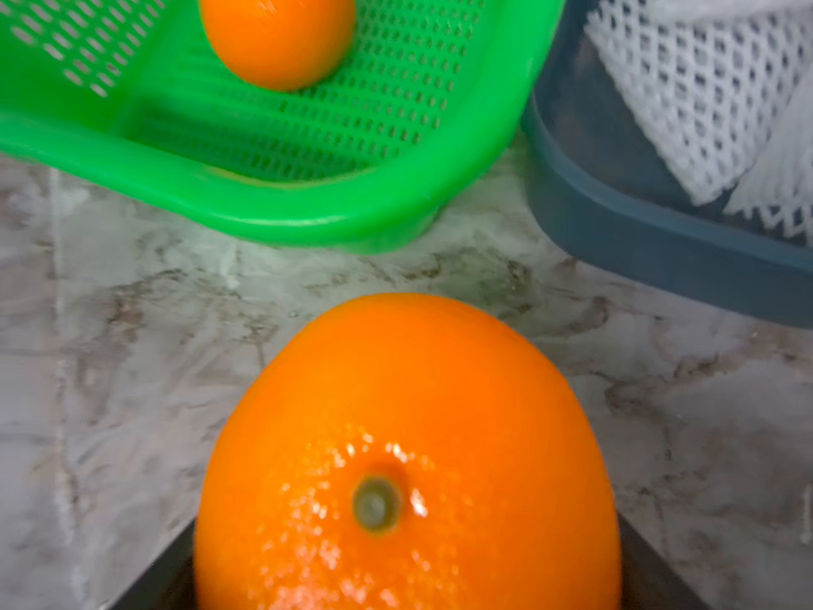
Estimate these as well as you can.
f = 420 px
how far is the dark blue bin at column 608, row 202 off the gripper line vertically in the hand cam
=> 5.0 centimetres up
What's the image-vertical offset of the orange at column 410, row 499 from the gripper's line in the wrist camera?
=> 3.6 centimetres up
displacement to the green basket at column 17, row 29, fingertip origin, gripper axes
=> 18.7 centimetres left; 9.4 centimetres up; 16.0 centimetres forward
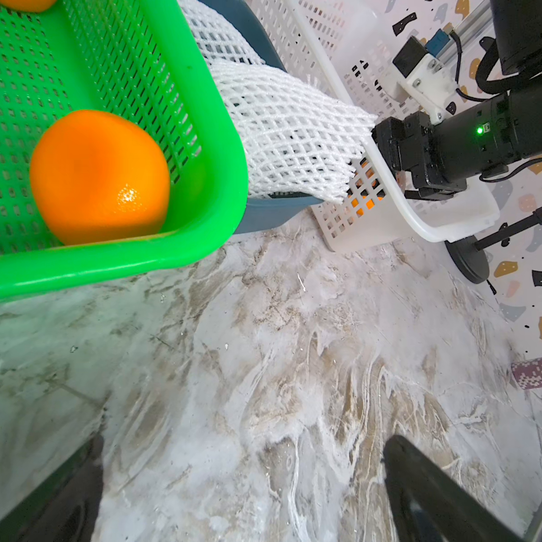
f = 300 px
how far is the bare orange at column 98, row 164 off the gripper line vertically in the hand cam
=> 6.9 centimetres up
What's the image-vertical offset of the white basket at column 378, row 217 from the gripper's line in the wrist camera?
=> 1.4 centimetres up
displacement to the green basket at column 110, row 55, fingertip origin, gripper axes
=> 9.2 centimetres left; 12.4 centimetres up; 19.5 centimetres forward
